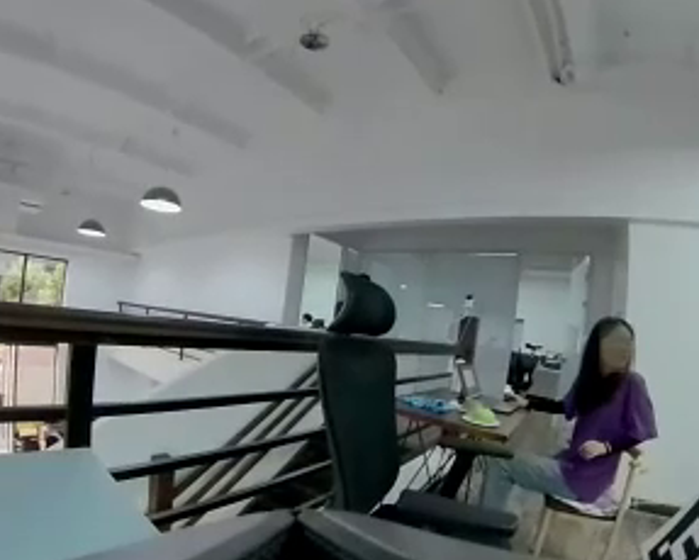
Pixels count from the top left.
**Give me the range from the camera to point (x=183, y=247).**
about 569.3 cm

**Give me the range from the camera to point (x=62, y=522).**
about 33.0 cm

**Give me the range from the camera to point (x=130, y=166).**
about 520.5 cm

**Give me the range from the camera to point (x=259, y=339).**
about 113.1 cm

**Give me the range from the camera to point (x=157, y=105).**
about 405.2 cm

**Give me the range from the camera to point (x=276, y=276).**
about 495.0 cm

